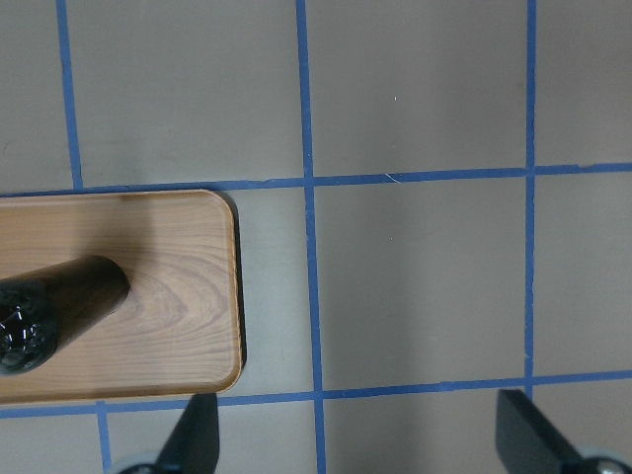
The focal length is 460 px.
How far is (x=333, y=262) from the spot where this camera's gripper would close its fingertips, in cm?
33.9

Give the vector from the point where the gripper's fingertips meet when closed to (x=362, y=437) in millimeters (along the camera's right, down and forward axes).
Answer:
(36, 172, 360)

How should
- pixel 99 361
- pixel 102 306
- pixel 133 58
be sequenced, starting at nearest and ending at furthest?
pixel 102 306
pixel 133 58
pixel 99 361

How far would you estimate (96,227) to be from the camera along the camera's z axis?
0.493 m

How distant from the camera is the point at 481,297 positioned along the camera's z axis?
0.502 meters

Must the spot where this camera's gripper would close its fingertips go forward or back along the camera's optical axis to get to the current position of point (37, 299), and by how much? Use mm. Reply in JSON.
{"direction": "forward", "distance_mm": 170}

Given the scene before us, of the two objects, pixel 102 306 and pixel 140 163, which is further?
pixel 140 163

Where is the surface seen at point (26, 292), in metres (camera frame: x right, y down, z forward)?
(-0.212, 0.041, 0.328)

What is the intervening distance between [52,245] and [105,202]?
7.5cm

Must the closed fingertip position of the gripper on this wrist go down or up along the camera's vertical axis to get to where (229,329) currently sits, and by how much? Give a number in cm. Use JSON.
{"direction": "down", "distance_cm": 4.5}

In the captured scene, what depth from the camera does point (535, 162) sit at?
48.5 centimetres

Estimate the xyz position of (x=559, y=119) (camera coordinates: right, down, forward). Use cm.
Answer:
(25.2, -12.2, 48.0)

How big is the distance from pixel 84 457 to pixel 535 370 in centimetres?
52.3

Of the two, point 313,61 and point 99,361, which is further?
point 99,361

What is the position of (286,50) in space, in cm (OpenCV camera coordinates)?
(-3.5, -19.2, 47.4)

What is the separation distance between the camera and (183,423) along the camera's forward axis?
0.413ft

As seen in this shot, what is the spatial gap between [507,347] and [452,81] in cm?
29.5

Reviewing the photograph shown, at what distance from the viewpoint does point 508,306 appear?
0.503 meters

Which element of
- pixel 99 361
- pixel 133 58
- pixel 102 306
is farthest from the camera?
pixel 99 361

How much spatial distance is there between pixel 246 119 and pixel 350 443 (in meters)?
0.379

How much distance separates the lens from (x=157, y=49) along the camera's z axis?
1.555ft

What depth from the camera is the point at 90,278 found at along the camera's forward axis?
42.3 centimetres

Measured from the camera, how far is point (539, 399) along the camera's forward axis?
514 millimetres

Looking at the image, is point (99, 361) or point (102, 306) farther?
point (99, 361)

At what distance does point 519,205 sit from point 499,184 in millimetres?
33

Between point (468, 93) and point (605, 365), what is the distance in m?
0.339

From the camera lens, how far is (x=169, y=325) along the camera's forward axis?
505 mm
